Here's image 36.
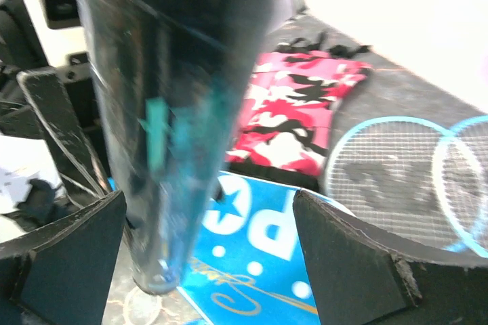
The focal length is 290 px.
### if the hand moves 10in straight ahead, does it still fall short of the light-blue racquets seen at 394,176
No

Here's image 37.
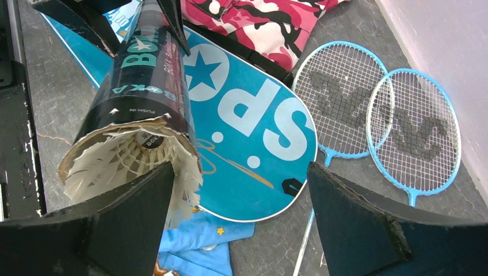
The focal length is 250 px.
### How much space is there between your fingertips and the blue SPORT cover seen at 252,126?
Roughly 10.6in.

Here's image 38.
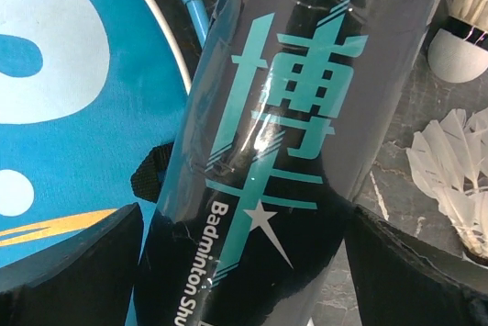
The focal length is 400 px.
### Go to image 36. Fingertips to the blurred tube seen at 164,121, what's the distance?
Around 1.9in to the blurred tube seen at 164,121.

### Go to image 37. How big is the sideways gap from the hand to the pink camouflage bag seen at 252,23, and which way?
That's 0.8in right.

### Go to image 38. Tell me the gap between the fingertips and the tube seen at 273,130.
That's about 2.0in.

